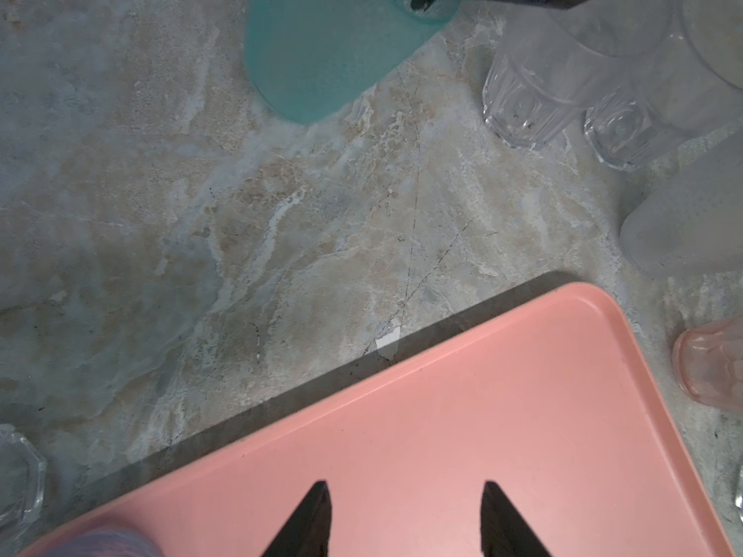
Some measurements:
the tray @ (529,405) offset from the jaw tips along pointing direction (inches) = 4.2
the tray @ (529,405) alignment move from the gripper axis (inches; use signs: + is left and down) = [-3.2, 2.8]
